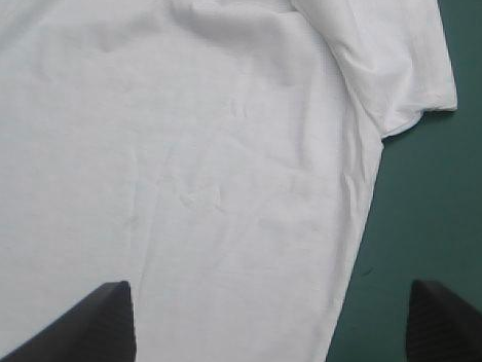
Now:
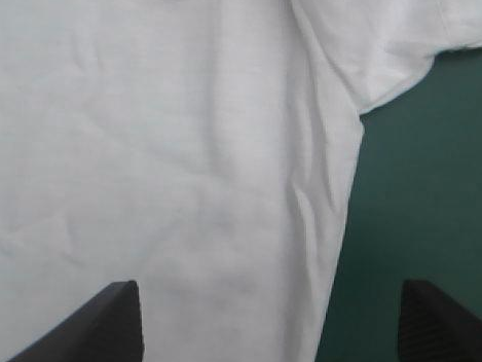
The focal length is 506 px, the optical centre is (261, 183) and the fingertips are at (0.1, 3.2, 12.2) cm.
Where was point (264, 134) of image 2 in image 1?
[329, 148]
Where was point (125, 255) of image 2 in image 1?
[250, 208]
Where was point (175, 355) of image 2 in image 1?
[273, 262]
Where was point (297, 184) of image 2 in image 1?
[346, 173]
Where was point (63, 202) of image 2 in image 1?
[219, 179]
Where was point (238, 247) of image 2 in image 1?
[312, 206]
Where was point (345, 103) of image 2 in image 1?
[373, 131]
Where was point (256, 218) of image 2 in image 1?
[323, 192]
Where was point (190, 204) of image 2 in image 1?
[287, 183]
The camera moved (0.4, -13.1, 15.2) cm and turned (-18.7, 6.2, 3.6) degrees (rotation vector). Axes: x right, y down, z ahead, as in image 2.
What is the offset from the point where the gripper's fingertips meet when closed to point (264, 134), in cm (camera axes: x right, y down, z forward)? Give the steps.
Same point in image 1: (329, 148)
Lens distortion: small
Without the rotation = (329, 148) rotated by (18.7, -6.2, -3.6) degrees = (269, -30)
Disparity in y = -30 − 134 = -164 px
Pixels from centre = -30 − 183 = -213 px
Depth = (focal length × move down − pixels from centre × move ahead) / disparity = (506 × (-13.1) − (-213) × 15.2) / (-164) = (-6628.6 − (-3237.6)) / (-164) = -3391 / (-164) = 20.7 cm
Right of the camera = (x − centre x) × depth / focal length = (264 − 261) × 20.7 / 506 = 0.1 cm
Down from the camera = (y − centre y) × depth / focal length = (134 − 183) × 20.7 / 506 = -2.0 cm
From the fingertips = (right, down, depth) − fingertips = (0.1, -2.0, 20.7) − (0.1, 3.2, 12.2) = (0.0, -5.2, 8.5) cm
Between the fingers? no
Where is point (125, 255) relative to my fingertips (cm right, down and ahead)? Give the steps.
Same point in image 1: (250, 208)
Lens distortion: small
Without the rotation = (250, 208) rotated by (18.7, -6.2, -3.6) degrees = (189, 41)
Disparity in y = 41 − 255 = -214 px
Pixels from centre = 41 − 183 = -142 px
Depth = (focal length × move down − pixels from centre × move ahead) / disparity = (506 × (-13.1) − (-142) × 15.2) / (-214) = (-6628.6 − (-2158.4)) / (-214) = -4470.2 / (-214) = 20.9 cm
Right of the camera = (x − centre x) × depth / focal length = (125 − 261) × 20.9 / 506 = -5.6 cm
Down from the camera = (y − centre y) × depth / focal length = (255 − 183) × 20.9 / 506 = 3.0 cm
From the fingertips = (right, down, depth) − fingertips = (-5.6, 3.0, 20.9) − (0.1, 3.2, 12.2) = (-5.7, -0.2, 8.7) cm
Between the fingers? no
